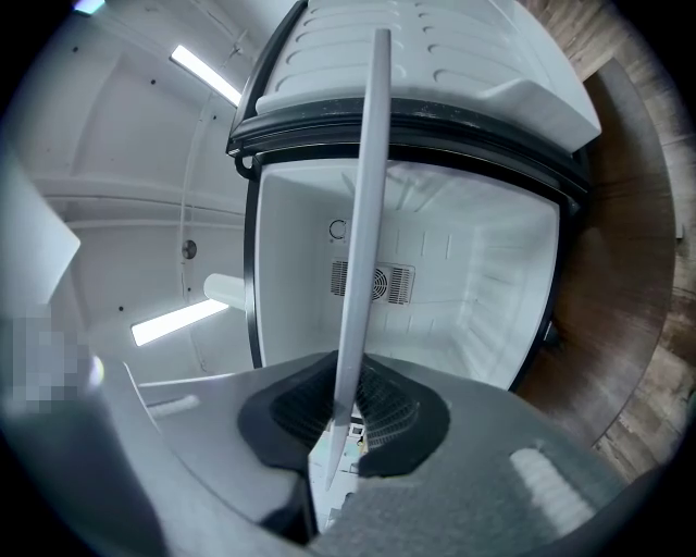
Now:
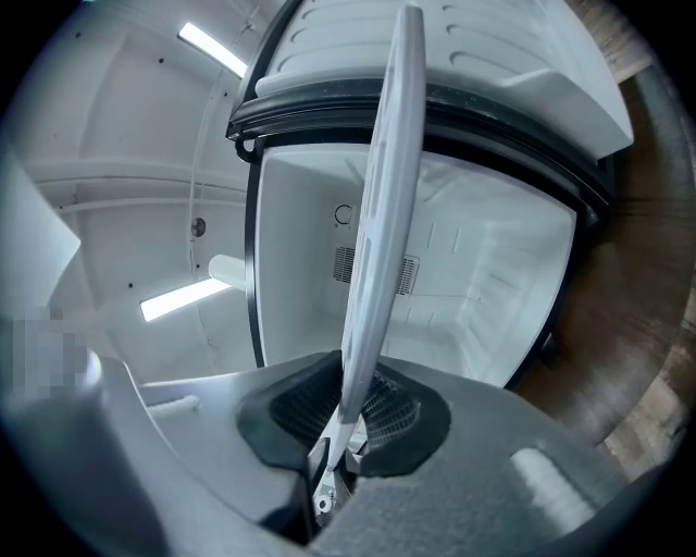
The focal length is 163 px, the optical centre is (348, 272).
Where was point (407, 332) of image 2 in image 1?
[409, 340]
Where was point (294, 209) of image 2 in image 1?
[291, 225]
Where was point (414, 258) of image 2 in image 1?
[410, 267]
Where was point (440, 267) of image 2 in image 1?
[436, 273]
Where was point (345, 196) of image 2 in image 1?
[339, 211]
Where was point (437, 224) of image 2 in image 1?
[429, 232]
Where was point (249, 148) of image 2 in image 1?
[248, 165]
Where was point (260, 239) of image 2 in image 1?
[260, 256]
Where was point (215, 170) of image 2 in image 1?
[206, 192]
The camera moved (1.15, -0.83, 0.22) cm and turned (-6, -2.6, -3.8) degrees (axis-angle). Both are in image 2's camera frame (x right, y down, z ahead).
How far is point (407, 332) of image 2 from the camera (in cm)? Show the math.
In image 1: (409, 340)
Lens distortion: small
Corrected for the turn = (409, 340) rotated by (6, 2.6, 3.8) degrees = (411, 326)
Shift in y = 326 - 332 = -6 px, too small to triangulate
Depth by eye ≈ 39.5 cm
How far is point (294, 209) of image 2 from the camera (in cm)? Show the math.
In image 1: (291, 225)
Lens distortion: small
Corrected for the turn = (291, 225) rotated by (6, 2.6, 3.8) degrees = (301, 203)
Shift in x = 301 - 294 = 7 px, too small to triangulate
Depth by eye ≈ 24.5 cm
